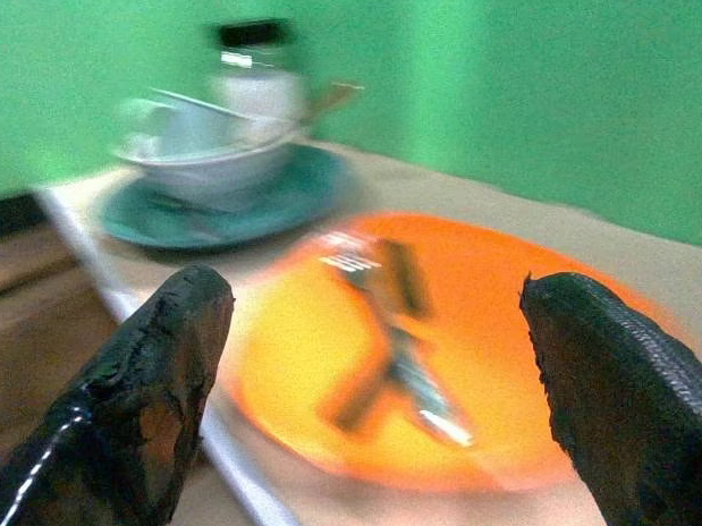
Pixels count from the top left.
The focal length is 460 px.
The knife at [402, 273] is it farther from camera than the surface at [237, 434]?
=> Yes
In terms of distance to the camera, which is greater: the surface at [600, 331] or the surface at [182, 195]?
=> The surface at [182, 195] is more distant.
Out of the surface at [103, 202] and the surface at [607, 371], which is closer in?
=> Should be the surface at [607, 371].
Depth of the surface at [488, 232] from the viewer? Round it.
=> The camera is 31 centimeters from the surface at [488, 232].
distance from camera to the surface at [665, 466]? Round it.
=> 6 centimeters, roughly.
